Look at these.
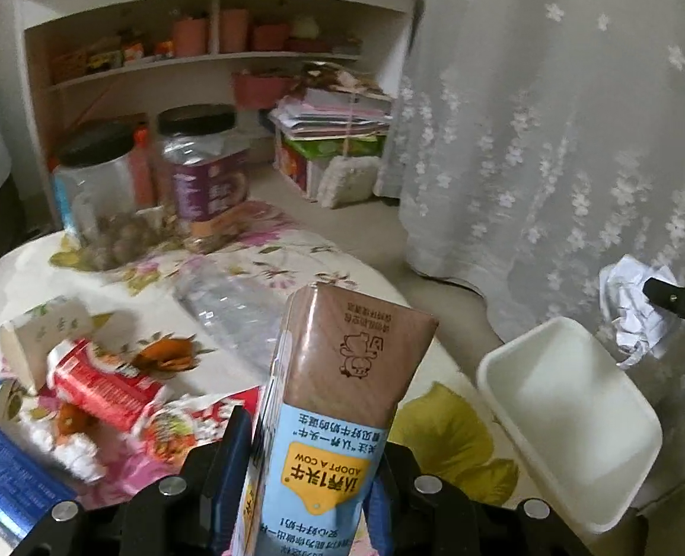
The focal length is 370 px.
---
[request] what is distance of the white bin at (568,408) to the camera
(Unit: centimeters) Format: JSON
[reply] {"result_cm": 43.4}
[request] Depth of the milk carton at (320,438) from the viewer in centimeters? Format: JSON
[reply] {"result_cm": 7.5}
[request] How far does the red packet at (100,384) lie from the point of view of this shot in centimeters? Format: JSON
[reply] {"result_cm": 21.0}
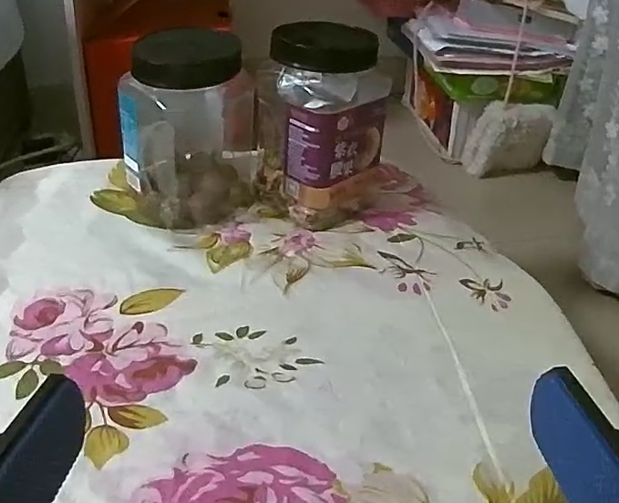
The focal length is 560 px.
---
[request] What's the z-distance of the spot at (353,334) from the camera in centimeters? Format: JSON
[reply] {"result_cm": 40.7}
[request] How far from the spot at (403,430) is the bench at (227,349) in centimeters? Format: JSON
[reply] {"result_cm": 13.5}
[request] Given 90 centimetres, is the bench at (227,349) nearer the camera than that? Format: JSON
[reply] {"result": true}
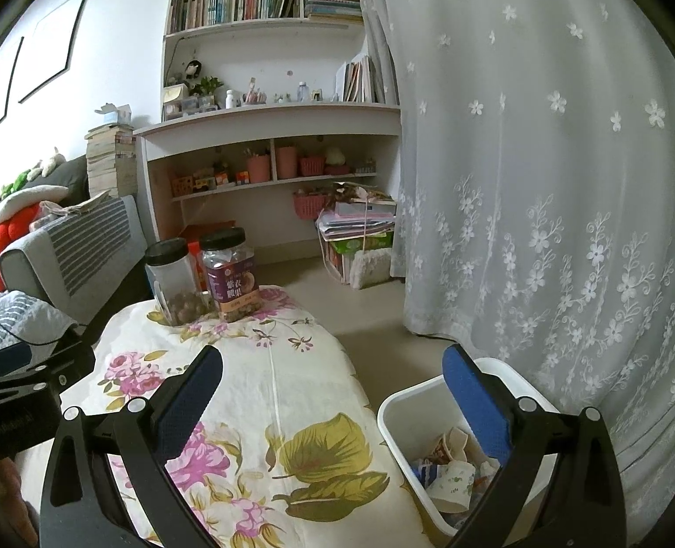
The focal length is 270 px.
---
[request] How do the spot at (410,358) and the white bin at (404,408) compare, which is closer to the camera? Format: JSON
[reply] {"result": "white bin at (404,408)"}
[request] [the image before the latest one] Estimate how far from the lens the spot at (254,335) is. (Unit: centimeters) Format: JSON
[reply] {"result_cm": 40.3}
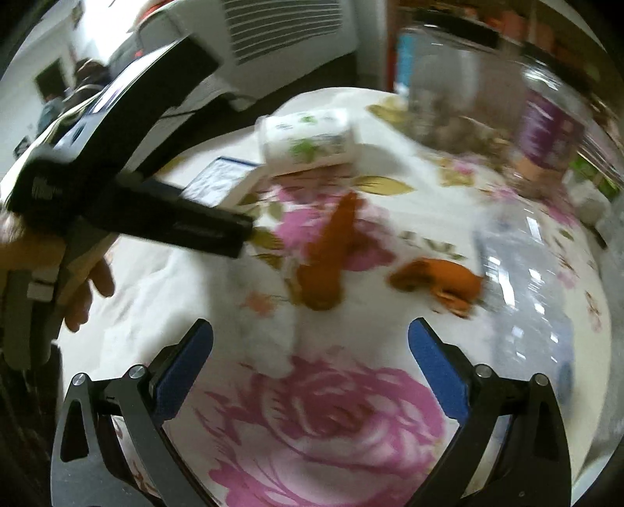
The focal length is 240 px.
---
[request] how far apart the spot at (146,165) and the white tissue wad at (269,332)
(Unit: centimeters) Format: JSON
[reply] {"result_cm": 29.0}
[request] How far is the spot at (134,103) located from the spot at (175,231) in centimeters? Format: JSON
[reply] {"result_cm": 6.3}
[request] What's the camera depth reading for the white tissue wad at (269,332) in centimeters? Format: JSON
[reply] {"result_cm": 14.7}
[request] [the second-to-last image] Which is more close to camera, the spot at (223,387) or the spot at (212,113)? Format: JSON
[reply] {"result": "spot at (223,387)"}
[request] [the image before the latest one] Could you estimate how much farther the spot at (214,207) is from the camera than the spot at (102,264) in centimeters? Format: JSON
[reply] {"result_cm": 54.1}
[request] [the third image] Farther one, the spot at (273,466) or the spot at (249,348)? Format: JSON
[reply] {"result": "spot at (249,348)"}
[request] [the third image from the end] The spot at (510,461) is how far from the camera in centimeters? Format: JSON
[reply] {"result_cm": 32.2}
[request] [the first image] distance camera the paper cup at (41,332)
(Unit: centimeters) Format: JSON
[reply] {"result_cm": 21.3}
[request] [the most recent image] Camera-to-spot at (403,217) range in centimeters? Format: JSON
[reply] {"result_cm": 18.0}
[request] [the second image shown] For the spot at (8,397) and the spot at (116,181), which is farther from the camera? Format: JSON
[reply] {"result": "spot at (116,181)"}
